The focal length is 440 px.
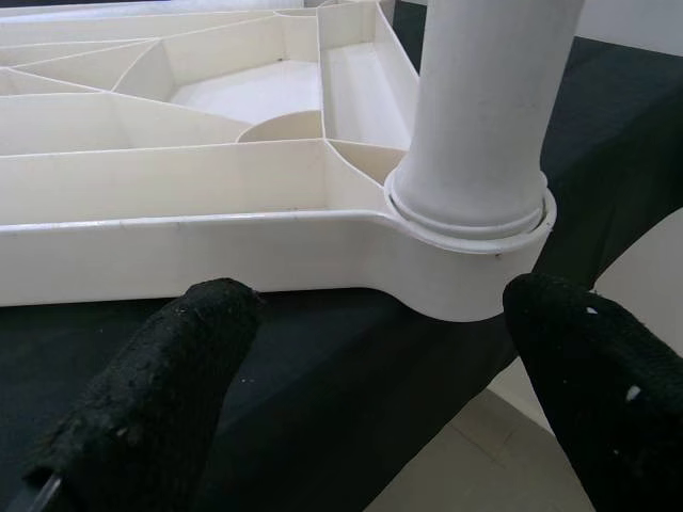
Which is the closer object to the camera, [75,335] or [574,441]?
[574,441]

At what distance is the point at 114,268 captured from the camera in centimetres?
15.4

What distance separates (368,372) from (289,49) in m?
0.305

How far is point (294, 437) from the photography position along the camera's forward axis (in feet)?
0.504

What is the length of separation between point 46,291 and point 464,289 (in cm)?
15.2

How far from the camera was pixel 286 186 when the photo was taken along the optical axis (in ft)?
0.631

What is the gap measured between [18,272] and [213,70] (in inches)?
9.85

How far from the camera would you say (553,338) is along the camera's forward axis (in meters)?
0.080

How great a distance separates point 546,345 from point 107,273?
14.3cm

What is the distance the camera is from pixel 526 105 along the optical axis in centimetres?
11.6

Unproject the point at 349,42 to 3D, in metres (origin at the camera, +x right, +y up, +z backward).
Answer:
(0.006, 0.199, -0.400)

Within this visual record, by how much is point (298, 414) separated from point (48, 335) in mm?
95

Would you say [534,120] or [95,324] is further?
[95,324]

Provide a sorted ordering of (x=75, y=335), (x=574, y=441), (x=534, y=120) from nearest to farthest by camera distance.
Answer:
(x=574, y=441)
(x=534, y=120)
(x=75, y=335)

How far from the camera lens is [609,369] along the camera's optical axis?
0.214 feet

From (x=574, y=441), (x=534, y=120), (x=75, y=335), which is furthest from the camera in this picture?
(x=75, y=335)

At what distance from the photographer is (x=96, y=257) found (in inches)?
5.88

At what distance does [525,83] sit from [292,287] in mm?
107

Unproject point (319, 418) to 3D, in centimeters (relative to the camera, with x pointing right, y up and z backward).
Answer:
(-0.8, -6.0, -16.0)

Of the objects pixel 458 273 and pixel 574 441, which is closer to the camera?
pixel 574 441

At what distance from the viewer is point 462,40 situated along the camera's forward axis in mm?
109

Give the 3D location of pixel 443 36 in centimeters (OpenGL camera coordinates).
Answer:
(2.6, 5.8, -11.3)

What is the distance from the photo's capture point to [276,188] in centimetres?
19.2
